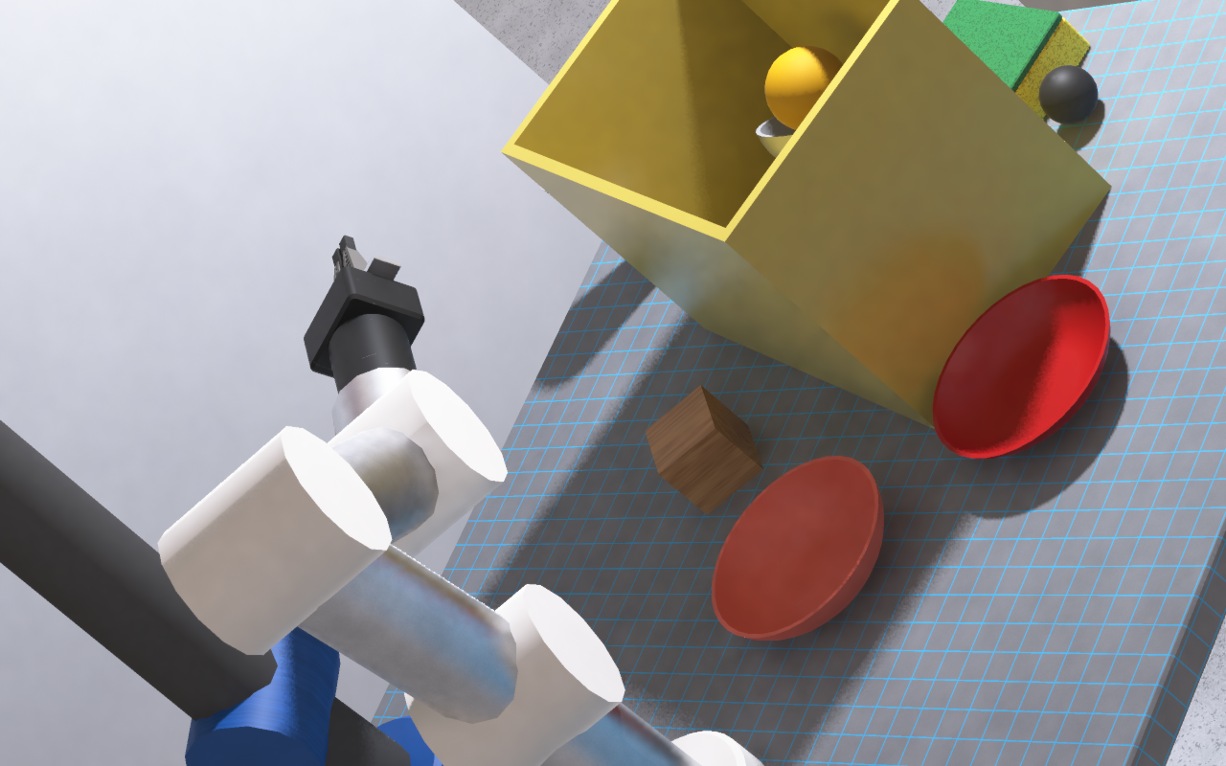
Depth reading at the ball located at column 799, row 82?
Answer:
The depth is 2.9 meters.
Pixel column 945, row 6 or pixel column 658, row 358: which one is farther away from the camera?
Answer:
Pixel column 945, row 6, I'd say.
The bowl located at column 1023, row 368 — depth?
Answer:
About 2.8 meters from the camera.
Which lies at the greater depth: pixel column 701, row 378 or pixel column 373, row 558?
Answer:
The farther one is pixel column 701, row 378.
